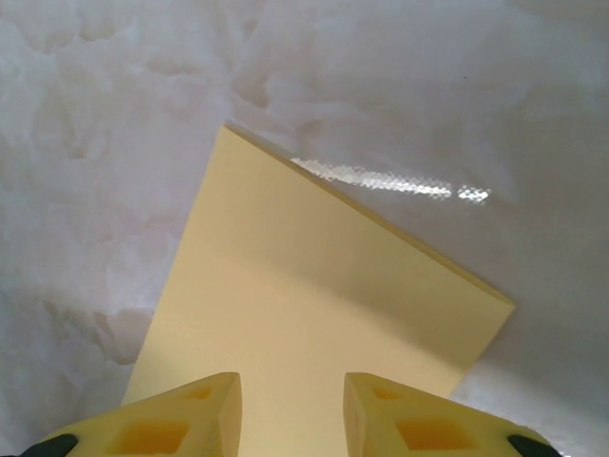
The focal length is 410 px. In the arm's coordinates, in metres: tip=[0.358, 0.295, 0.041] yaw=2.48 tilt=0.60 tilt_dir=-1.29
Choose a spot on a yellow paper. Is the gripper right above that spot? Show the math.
Yellow paper: at (294, 291)
Spot straight below the gripper: (343, 347)
Offset right in the image ≈ -0.015 m
Offset up in the image ≈ 0.015 m
Image right, in the arm's axes = (cos(yaw), sin(yaw)) = (cos(2.48), sin(2.48)) = (-0.789, 0.614)
Image up, in the arm's axes = (-sin(yaw), cos(yaw)) = (-0.614, -0.789)
Move = offset right × image right + offset up × image up = -0.015 × (-0.789, 0.614) + 0.015 × (-0.614, -0.789) = (0.003, -0.021) m
New position = tip + move = (0.358, 0.295) + (0.003, -0.021) = (0.361, 0.274) m
Distance to move = √(0.003² + (-0.021)²) = 0.021 m
Lined up (within 0.02 m)? 0.021 ≥ 0.02, so no
